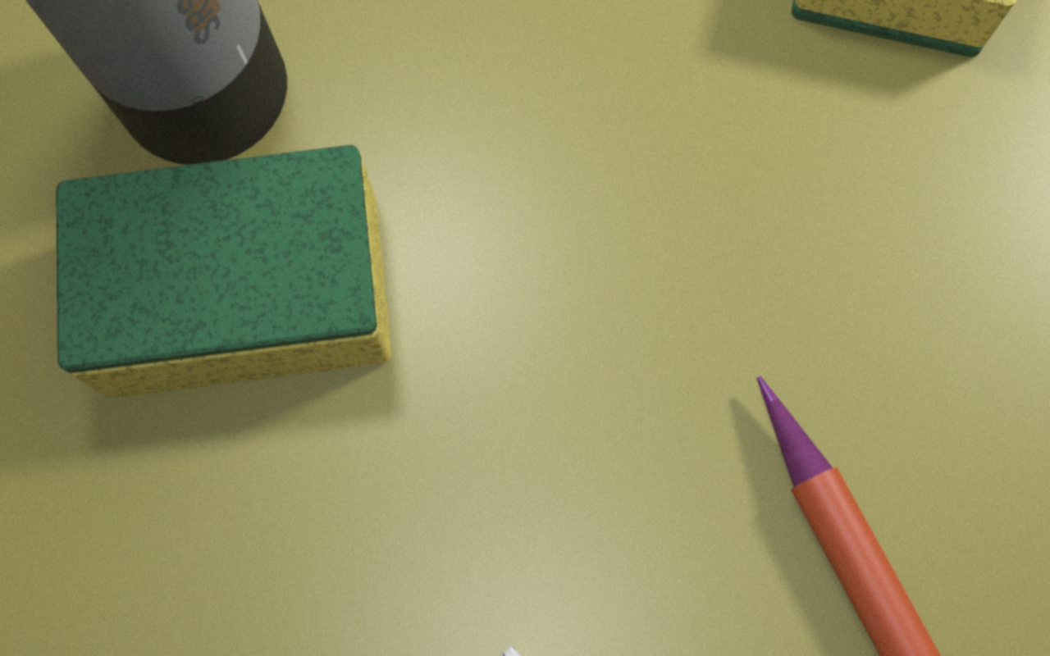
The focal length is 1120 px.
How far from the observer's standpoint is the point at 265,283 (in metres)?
0.33

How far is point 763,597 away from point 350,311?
0.15m

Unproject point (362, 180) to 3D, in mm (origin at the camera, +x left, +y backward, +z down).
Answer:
(50, -343, -45)

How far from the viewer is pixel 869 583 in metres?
0.33

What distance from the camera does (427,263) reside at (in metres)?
0.38

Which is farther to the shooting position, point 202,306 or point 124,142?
point 124,142

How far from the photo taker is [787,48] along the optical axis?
397mm

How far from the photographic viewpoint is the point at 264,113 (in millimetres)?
381

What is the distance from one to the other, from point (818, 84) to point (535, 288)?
124mm

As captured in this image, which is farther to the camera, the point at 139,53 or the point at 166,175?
the point at 166,175

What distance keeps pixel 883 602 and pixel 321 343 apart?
0.18 m

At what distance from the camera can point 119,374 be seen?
338mm

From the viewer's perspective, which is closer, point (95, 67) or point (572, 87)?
point (95, 67)

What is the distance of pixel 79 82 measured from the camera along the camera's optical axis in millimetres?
398

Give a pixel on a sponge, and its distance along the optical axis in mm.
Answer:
(220, 272), 334 mm

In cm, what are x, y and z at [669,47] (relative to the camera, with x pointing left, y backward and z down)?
(-5.1, -39.8, -9.9)

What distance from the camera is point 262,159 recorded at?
0.34 metres

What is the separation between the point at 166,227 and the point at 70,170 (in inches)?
2.90
